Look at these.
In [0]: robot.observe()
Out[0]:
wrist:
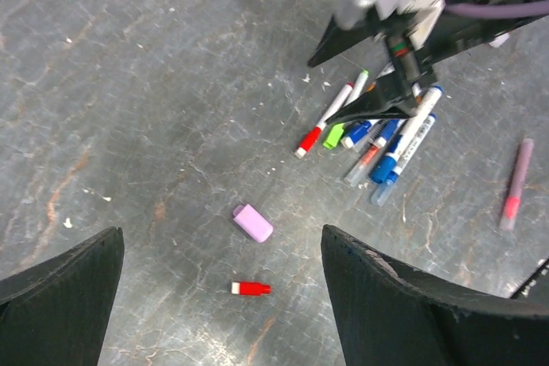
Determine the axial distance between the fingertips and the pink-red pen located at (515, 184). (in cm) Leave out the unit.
18.0
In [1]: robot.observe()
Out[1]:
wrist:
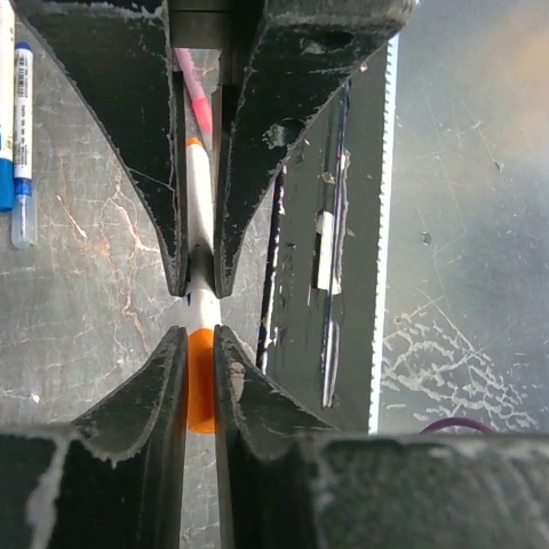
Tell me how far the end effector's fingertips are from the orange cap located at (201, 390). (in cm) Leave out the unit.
1.6
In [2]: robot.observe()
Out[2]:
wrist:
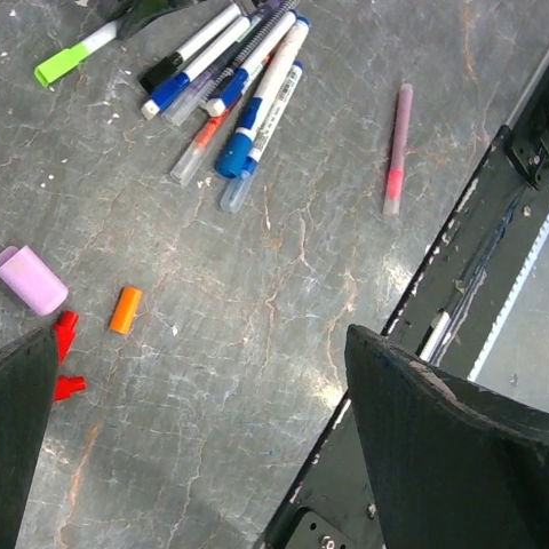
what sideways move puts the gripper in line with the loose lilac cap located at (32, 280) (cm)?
left: 9.8
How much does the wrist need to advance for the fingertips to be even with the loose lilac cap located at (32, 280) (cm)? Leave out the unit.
10.2
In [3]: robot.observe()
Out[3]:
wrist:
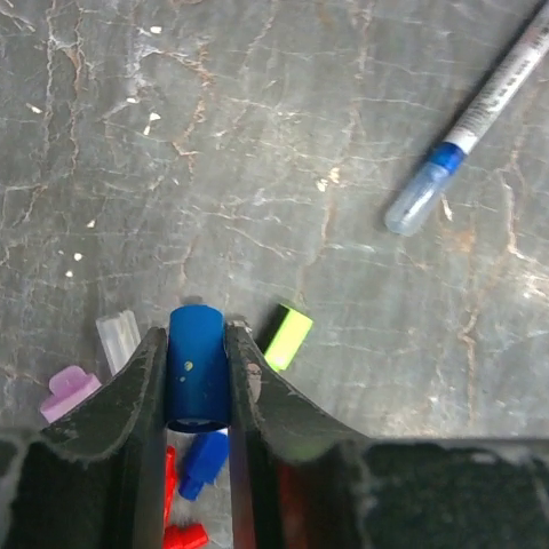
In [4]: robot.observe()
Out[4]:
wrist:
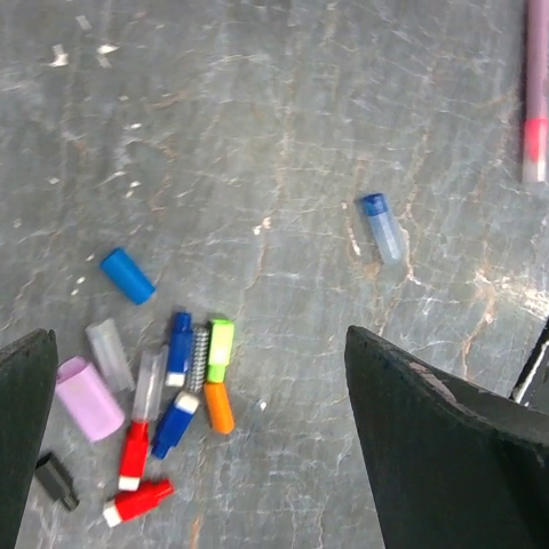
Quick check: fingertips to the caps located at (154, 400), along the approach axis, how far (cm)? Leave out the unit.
4.4
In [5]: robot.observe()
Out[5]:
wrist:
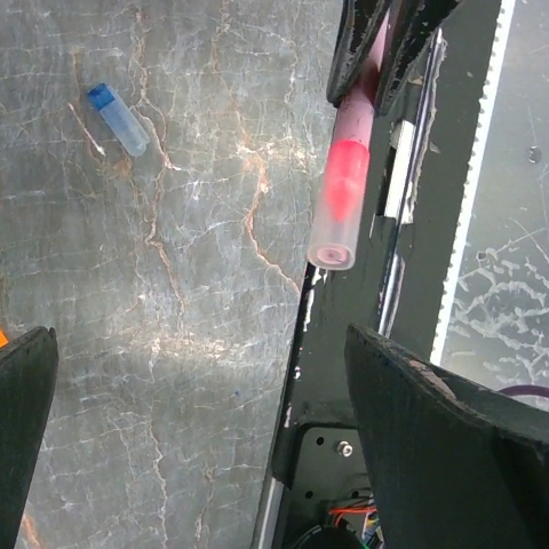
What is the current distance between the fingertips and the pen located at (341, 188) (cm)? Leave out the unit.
6.0
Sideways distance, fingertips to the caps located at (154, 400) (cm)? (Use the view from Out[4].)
left: 2.7
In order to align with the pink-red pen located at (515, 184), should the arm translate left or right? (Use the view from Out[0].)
right
